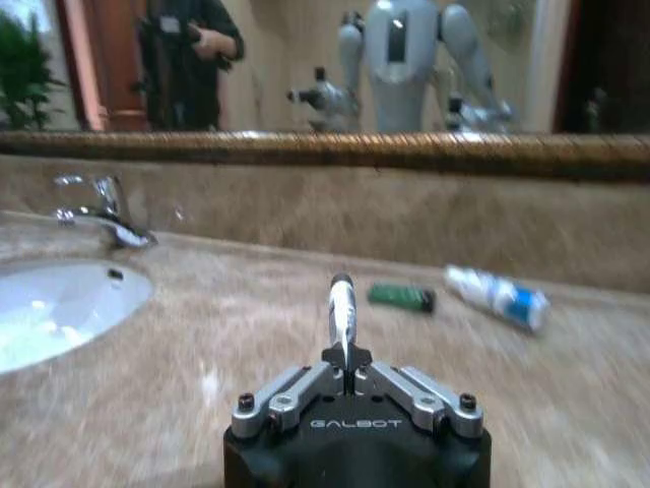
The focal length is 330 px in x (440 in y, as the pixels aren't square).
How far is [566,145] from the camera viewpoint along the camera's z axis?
463mm

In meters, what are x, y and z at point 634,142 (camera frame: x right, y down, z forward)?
(0.413, -0.110, 0.436)

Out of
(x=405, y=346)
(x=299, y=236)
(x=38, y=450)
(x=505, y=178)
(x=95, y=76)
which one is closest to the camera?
(x=38, y=450)

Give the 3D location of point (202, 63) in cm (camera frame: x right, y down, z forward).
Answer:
(-61.1, -70.3, 163.5)

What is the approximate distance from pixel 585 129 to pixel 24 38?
6.664ft

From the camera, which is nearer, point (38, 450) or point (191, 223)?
point (38, 450)

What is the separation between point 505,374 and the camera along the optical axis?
0.36 m

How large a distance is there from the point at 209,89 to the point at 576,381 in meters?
1.76

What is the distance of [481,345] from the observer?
0.41 m

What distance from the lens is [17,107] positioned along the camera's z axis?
1131mm

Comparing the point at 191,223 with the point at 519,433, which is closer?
the point at 519,433

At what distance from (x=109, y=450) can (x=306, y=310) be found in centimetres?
26.3

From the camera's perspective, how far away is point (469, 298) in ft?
1.56

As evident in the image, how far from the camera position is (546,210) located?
0.49m

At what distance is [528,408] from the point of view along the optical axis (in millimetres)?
324

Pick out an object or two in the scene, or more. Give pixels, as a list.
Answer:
- thin white wrapper [342,310]

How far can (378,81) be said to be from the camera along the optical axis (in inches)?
48.72

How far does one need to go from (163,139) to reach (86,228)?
335 mm
